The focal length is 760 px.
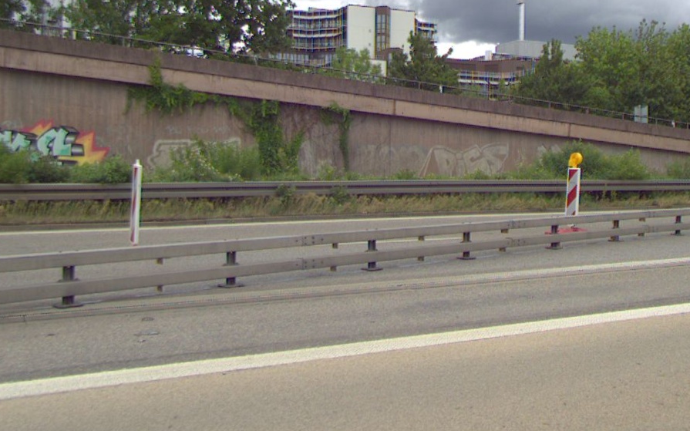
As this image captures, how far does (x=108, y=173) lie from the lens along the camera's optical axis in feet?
50.4

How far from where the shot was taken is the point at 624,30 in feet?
228

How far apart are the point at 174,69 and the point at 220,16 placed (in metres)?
12.3

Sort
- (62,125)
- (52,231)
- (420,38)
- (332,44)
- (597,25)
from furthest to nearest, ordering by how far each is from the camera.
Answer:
(597,25) > (332,44) > (420,38) > (62,125) > (52,231)

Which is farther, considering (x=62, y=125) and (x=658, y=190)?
(x=62, y=125)

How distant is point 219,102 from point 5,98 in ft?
24.2

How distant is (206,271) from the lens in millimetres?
8432

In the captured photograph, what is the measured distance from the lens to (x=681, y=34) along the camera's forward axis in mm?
63796

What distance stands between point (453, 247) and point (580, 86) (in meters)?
42.4

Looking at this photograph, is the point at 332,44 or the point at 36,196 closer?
the point at 36,196

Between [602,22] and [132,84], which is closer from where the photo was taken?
[132,84]

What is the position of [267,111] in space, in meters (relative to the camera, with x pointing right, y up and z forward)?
(-3.02, 3.95, 29.74)

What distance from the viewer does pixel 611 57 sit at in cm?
6344

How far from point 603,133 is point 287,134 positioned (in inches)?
674

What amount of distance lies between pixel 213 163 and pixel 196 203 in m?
1.08

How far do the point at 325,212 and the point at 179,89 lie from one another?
12.9 meters

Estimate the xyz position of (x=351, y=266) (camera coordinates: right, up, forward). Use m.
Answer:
(0.09, -0.61, 9.79)

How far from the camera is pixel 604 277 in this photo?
901cm

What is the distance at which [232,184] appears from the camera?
657 inches

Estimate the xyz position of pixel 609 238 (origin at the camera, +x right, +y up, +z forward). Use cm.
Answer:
(459, -38, 1308)

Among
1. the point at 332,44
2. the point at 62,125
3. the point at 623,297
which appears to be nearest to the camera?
the point at 623,297

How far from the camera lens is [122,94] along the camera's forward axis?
1075 inches

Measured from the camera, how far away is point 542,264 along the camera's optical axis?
10.1m
